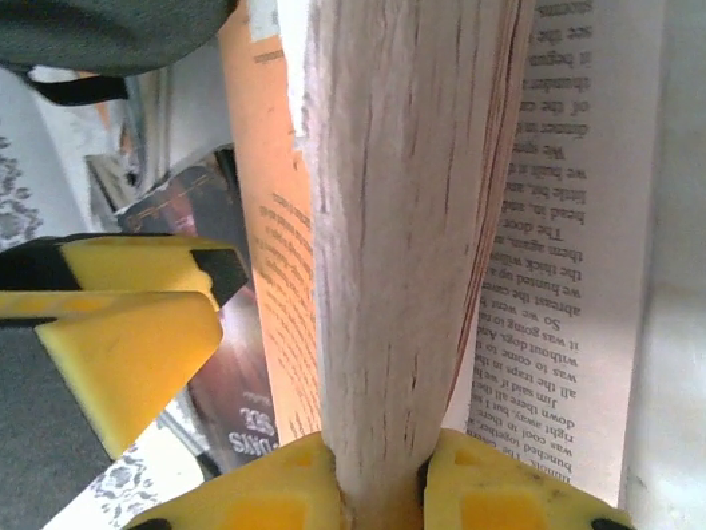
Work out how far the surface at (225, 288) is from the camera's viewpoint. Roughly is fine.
approx. 20 centimetres
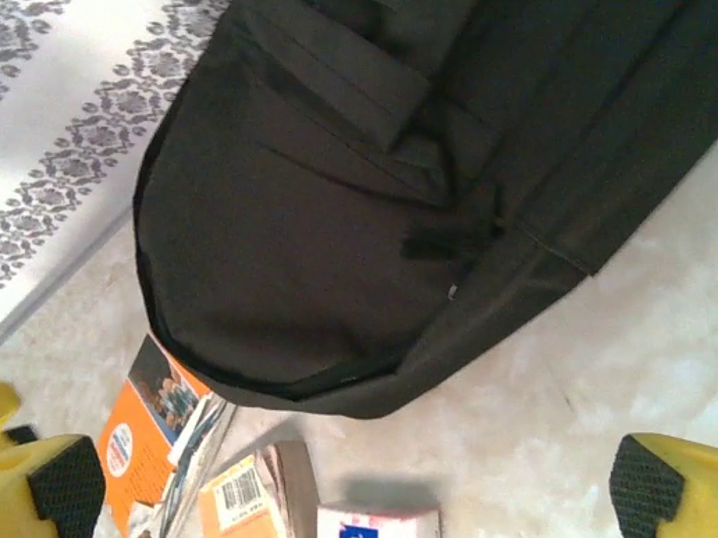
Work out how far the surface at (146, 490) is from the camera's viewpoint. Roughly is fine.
approx. 49 centimetres
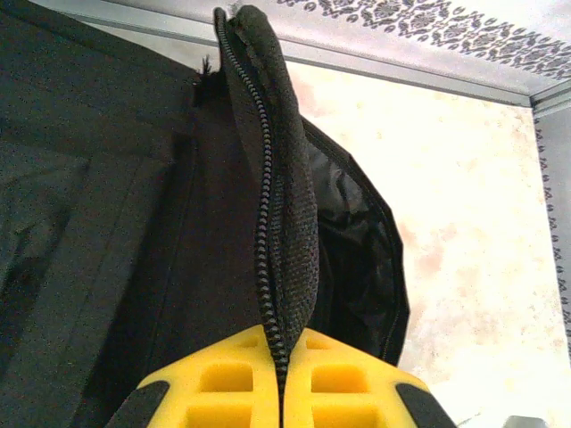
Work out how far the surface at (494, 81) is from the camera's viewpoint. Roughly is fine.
approx. 60 centimetres
